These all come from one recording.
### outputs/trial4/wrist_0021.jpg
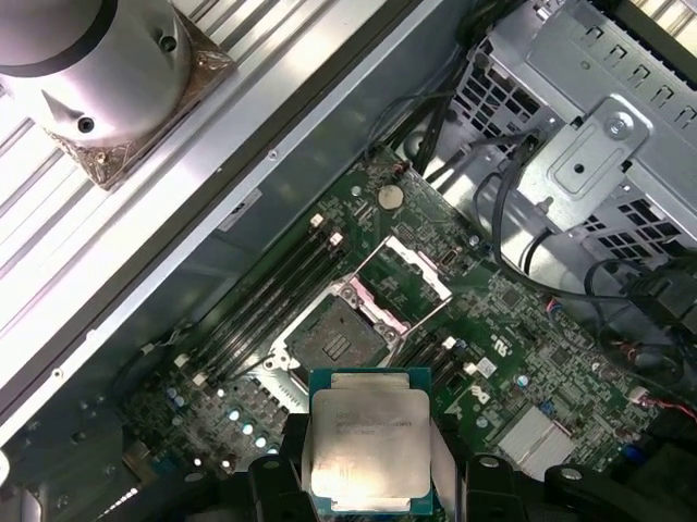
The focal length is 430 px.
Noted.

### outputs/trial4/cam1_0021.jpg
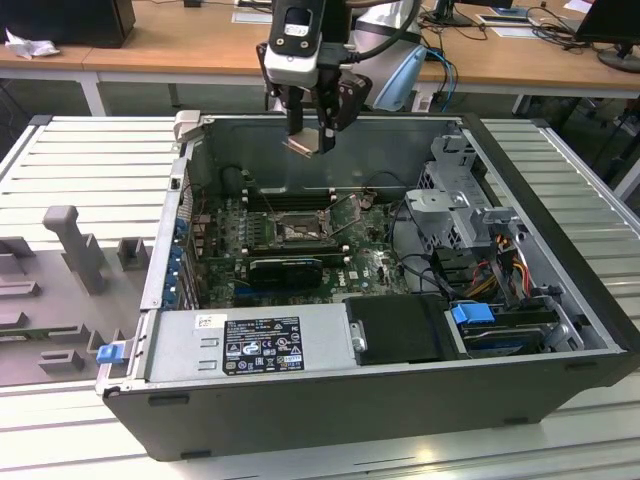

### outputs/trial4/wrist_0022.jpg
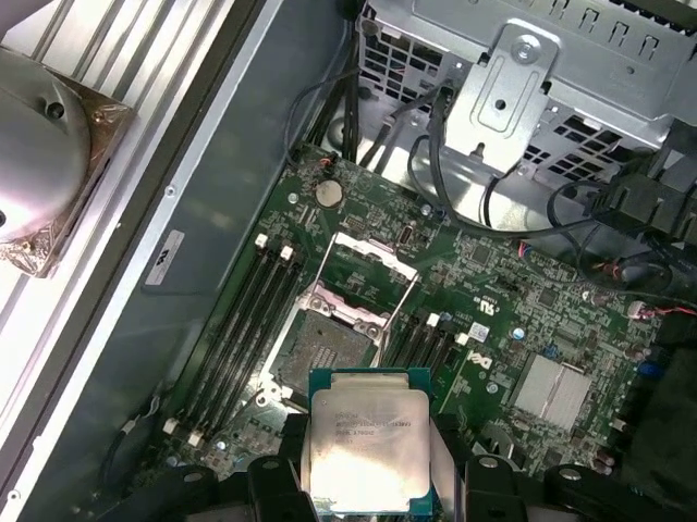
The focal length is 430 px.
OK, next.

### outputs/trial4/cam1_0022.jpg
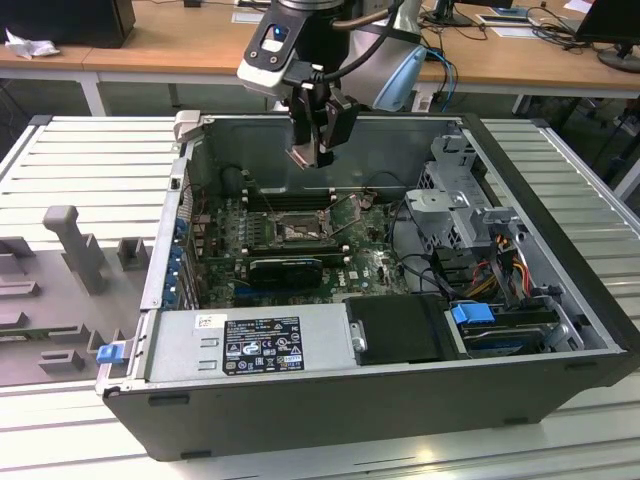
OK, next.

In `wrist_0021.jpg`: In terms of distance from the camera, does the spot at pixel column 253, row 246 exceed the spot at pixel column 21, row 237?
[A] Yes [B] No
[B]
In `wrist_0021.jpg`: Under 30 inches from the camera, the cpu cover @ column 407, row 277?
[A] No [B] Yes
[B]
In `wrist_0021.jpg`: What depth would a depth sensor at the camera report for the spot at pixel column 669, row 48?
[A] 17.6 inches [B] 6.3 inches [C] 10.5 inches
[C]
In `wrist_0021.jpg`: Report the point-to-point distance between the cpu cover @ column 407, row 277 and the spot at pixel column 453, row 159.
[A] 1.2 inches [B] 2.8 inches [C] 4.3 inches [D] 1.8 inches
[C]
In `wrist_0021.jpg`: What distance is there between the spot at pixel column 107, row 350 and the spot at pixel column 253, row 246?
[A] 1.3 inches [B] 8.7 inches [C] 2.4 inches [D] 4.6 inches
[D]
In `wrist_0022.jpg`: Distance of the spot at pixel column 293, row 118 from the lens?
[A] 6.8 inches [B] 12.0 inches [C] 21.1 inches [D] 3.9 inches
[B]
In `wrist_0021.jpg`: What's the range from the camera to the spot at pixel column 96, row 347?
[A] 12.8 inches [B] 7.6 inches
[B]
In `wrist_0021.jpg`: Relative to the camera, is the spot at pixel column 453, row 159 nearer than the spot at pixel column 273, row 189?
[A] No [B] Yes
[A]
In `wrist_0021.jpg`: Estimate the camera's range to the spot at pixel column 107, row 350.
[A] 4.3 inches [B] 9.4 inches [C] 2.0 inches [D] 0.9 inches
[B]
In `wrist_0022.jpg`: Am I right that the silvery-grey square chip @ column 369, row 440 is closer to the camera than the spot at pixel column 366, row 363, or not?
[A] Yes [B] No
[A]
